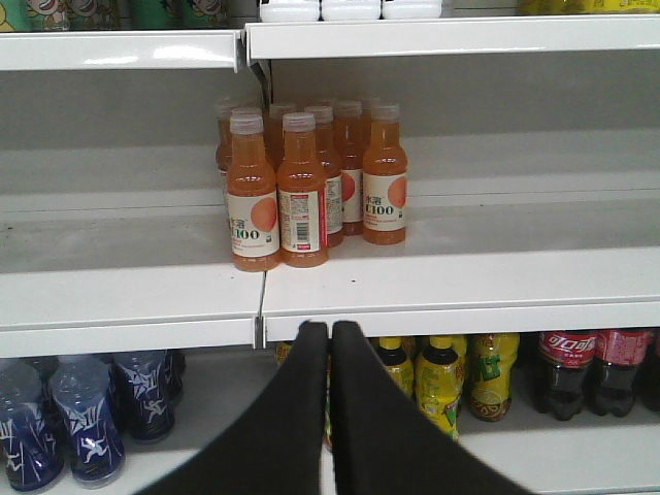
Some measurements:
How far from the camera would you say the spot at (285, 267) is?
Seen from the camera, the spot at (285, 267) lies at a depth of 26.5 inches.
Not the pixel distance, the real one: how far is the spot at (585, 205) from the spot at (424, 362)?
The estimated distance from the spot at (424, 362) to the spot at (585, 205) is 16.6 inches.
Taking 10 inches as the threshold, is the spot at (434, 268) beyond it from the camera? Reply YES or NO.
YES.
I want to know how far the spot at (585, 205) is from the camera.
The distance between the lens and the spot at (585, 205) is 34.5 inches.
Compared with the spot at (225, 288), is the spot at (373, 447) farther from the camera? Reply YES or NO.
NO.
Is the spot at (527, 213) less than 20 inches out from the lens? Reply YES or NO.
NO.
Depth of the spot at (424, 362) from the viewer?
Relative to the camera, the spot at (424, 362) sits at a depth of 27.2 inches.
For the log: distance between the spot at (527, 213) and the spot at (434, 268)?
Measured point to point, the spot at (527, 213) and the spot at (434, 268) are 10.6 inches apart.
